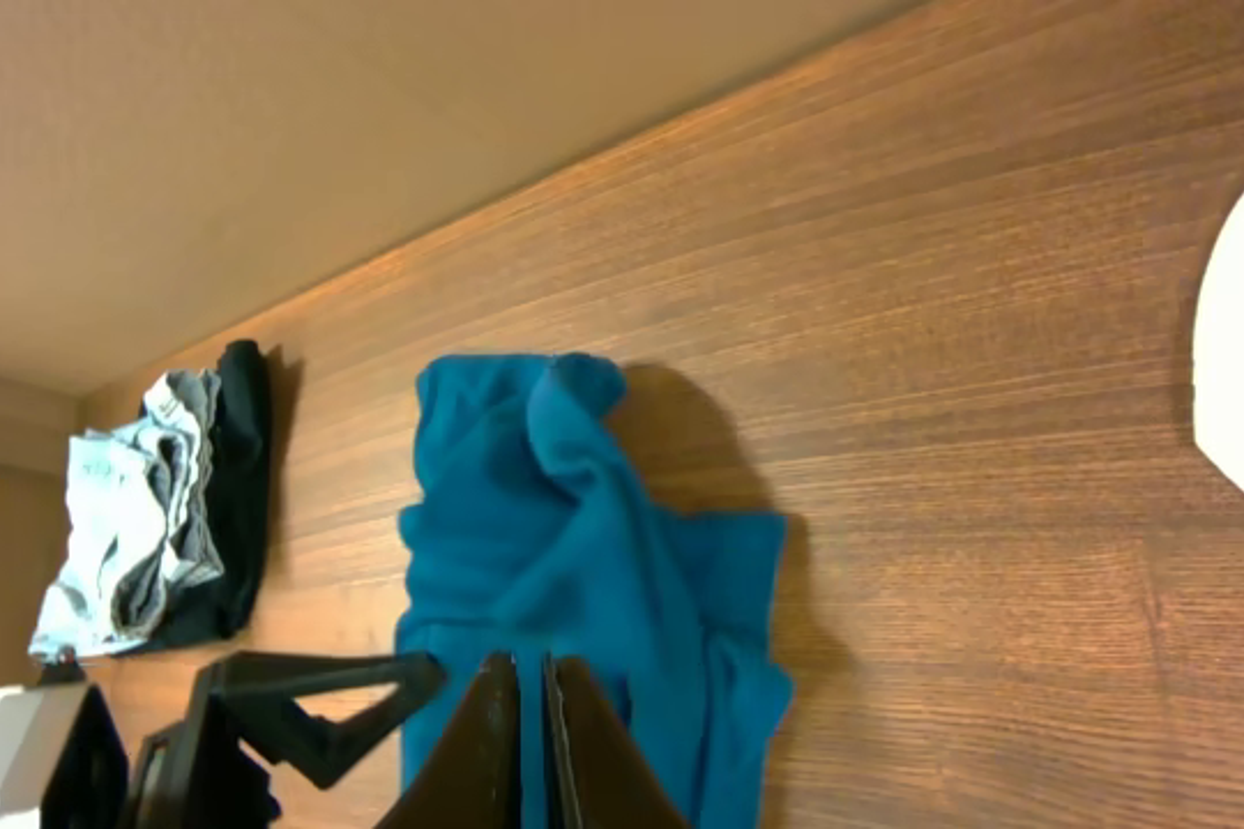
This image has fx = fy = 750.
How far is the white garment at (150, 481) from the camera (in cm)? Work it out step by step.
True size ≈ 24.0 cm
Edges: (118, 650), (172, 372)
Size in the image = √((172 - 118)² + (650 - 372)²) = 283 px
Depth = focal length × true size / size in the image = 750 × 24.0 / 283 = 63.6 cm
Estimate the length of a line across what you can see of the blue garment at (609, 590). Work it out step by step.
True size ≈ 20.0 cm
Edges: (409, 588), (771, 593)
Size in the image = √((771 - 409)² + (593 - 588)²) = 362 px
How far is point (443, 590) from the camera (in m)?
0.42
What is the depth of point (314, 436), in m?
0.64
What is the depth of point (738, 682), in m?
0.32
